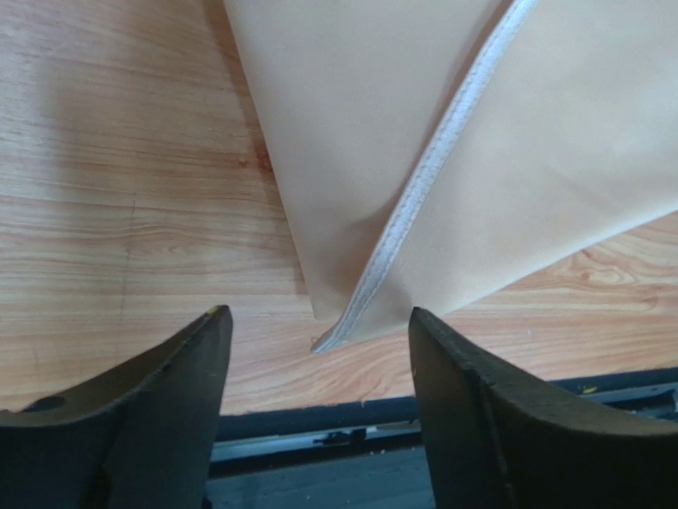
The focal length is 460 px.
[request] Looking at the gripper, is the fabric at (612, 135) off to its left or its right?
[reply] right
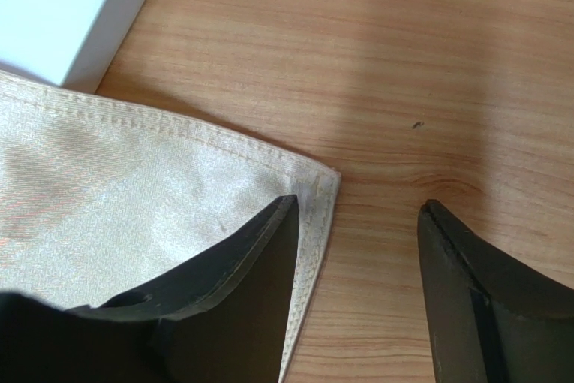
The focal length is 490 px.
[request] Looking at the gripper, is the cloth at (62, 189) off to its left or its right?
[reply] left
